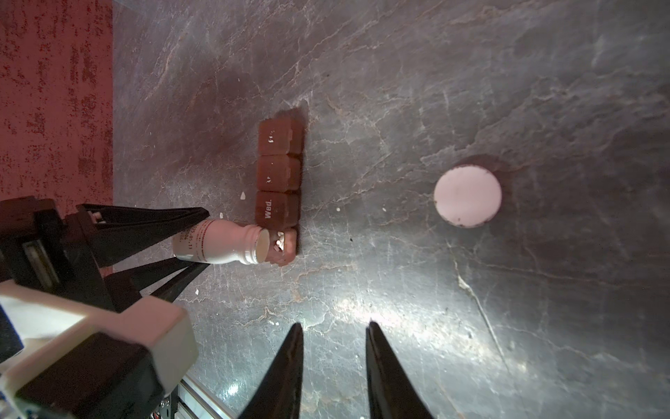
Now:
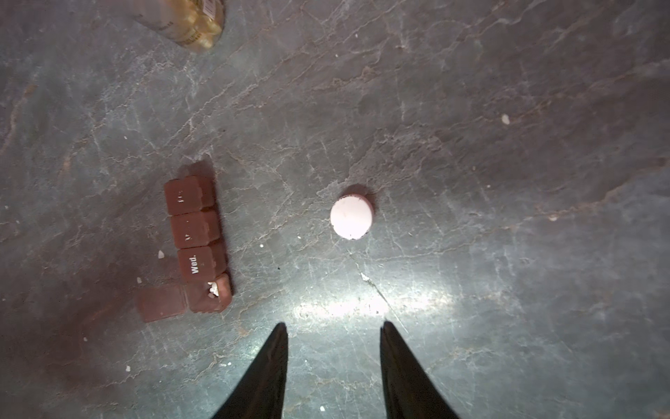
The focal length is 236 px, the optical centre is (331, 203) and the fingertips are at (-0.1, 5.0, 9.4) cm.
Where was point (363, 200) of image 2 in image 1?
[491, 176]
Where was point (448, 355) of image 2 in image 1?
out of view
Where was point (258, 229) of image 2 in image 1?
[338, 190]
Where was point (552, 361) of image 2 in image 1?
out of view
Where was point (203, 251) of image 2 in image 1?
[280, 197]
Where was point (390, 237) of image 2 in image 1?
[520, 238]
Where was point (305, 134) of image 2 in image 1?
[424, 82]
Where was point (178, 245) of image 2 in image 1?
[259, 186]
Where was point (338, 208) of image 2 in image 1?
[449, 182]
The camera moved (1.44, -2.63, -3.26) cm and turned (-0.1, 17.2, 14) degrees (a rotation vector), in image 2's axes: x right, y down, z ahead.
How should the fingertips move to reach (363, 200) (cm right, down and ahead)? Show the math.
Match in image 1: (491, 176)
Lens distortion: small
With the camera's turn undone = (491, 176) rotated by (0.1, -17.2, -14) degrees = (394, 154)
Parallax in y = 154 - 200 = -46 px
Pixels from centre = 154 - 203 = -49 px
Depth = (focal length · move down - pixels from centre · move ahead) / parallax = (236 · (-2.63) - (-49) · (-3.26)) / (-46) = (-620.68 - 159.74) / (-46) = -780.42 / (-46) = 17.0 cm
Right of the camera = (x - centre x) · depth / focal length = (363 - 331) · 17.0 / 236 = 2.3 cm
Down from the camera = (y - centre y) · depth / focal length = (200 - 203) · 17.0 / 236 = -0.2 cm
From the fingertips = (right, down, depth) - fingertips = (2.3, -0.2, 17.0) - (-0.1, 5.0, 9.4) = (2.4, -5.2, 7.6) cm
Between the fingers? no
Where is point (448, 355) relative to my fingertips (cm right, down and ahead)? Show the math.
Match in image 1: out of view, so can't triangulate
Depth by eye ≈ 17.6 cm
Right of the camera ≈ 8.8 cm
Down from the camera ≈ 10.6 cm
From the fingertips = (right, down, depth) - fingertips = (8.8, 10.6, 17.6) - (-0.1, 5.0, 9.4) = (8.9, 5.6, 8.2) cm
Between the fingers? no
